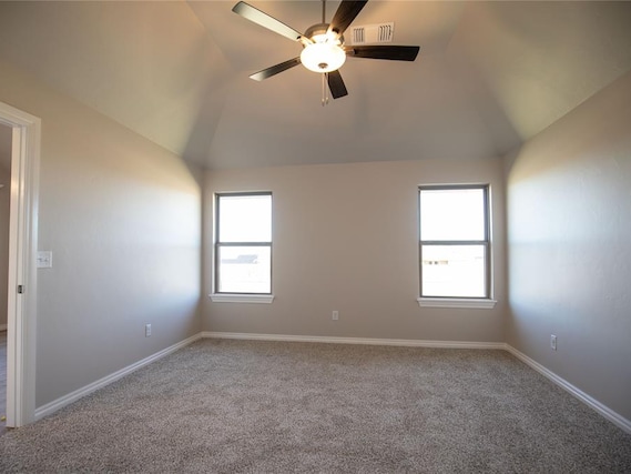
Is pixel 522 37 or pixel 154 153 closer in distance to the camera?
pixel 522 37

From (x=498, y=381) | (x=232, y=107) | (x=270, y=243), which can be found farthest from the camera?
(x=270, y=243)

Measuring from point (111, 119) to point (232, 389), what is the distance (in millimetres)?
2667

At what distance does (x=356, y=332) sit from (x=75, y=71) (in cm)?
392

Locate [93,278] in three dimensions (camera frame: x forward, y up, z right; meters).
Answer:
(2.63, -0.36, -1.93)

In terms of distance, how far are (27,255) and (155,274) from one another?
138cm

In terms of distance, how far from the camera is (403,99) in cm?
346

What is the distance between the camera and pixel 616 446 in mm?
2022

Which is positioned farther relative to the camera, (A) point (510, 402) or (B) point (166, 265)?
(B) point (166, 265)

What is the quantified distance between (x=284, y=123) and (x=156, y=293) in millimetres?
2462

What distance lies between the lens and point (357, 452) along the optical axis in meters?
1.89

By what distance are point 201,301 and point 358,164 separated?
290 cm

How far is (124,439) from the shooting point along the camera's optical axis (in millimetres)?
1953

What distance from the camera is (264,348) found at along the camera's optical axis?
390 centimetres

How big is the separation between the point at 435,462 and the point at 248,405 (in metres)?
1.35

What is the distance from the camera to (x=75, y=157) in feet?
8.04

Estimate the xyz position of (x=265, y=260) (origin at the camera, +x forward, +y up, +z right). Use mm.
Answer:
(4417, -331, -718)

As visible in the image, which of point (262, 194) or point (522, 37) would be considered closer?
point (522, 37)

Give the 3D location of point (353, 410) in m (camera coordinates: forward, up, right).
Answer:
(2.39, -1.31, 0.28)

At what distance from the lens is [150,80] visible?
2.72 m

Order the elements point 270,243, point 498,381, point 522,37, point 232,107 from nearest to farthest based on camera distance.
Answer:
point 522,37 → point 498,381 → point 232,107 → point 270,243

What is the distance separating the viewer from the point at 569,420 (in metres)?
2.33

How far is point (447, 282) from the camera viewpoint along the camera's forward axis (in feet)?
13.6
